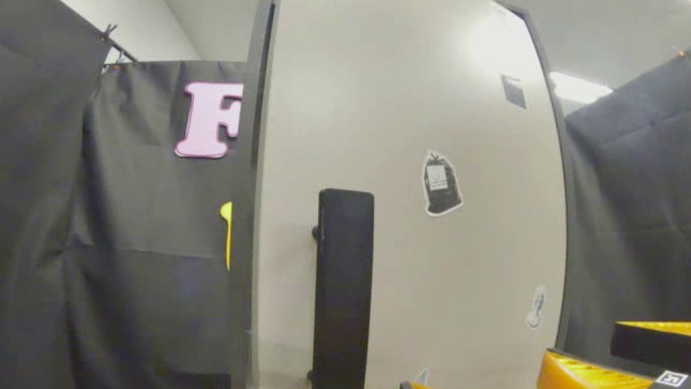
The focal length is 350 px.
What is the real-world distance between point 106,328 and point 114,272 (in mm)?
169

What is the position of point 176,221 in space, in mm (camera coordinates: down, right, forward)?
(75, -432, 799)

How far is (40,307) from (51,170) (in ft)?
1.421

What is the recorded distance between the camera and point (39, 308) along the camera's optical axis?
53.1cm

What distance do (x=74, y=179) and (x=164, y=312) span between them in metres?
0.494

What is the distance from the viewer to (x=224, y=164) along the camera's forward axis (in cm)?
90.2

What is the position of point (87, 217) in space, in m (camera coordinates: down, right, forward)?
(0.059, -0.677, 0.716)

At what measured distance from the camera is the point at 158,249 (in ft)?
2.471

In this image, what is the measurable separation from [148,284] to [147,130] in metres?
0.501

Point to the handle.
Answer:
[341, 303]

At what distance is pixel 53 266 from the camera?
0.605 metres

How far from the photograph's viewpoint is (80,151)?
0.773m

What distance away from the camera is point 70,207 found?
0.701m

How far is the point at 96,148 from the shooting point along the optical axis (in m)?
0.758

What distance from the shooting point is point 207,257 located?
0.794 meters

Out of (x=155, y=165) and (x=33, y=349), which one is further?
(x=155, y=165)
